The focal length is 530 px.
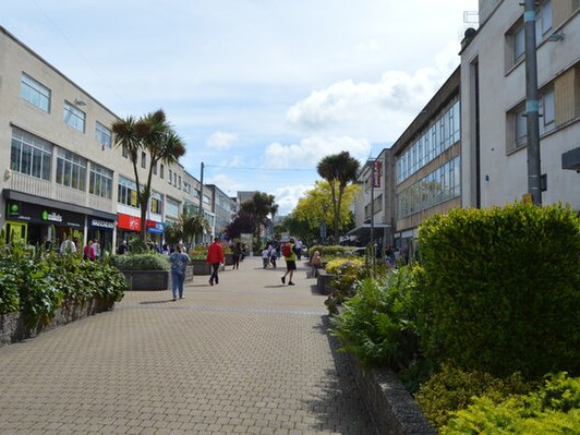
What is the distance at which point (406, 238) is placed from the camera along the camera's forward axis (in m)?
44.1

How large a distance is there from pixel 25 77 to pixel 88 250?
429 inches

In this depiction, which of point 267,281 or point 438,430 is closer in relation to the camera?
point 438,430

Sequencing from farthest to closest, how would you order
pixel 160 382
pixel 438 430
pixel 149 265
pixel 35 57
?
pixel 35 57, pixel 149 265, pixel 160 382, pixel 438 430

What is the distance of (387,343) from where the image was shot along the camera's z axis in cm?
514

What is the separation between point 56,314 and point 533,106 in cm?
906

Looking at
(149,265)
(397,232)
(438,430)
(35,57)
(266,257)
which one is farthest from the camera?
(397,232)

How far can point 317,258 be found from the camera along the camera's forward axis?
79.2 ft

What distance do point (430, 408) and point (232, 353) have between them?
419 centimetres

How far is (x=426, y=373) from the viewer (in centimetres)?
460

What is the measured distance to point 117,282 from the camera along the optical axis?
37.9ft

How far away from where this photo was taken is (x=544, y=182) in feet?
57.8

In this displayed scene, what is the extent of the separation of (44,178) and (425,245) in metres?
29.9

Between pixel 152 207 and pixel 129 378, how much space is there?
156 feet

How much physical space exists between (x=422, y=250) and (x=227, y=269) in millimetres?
28764

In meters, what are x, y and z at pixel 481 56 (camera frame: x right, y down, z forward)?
(8.60, -7.25, 23.85)

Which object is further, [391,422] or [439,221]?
[439,221]

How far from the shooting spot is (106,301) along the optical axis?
11.2 metres

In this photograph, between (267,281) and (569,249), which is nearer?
(569,249)

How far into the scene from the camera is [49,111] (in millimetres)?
30620

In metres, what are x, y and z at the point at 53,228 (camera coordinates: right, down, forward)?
(-13.46, 0.62, 30.06)

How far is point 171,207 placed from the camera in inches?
2391

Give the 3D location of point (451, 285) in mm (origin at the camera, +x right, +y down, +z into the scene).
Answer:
(1261, 527, 4132)
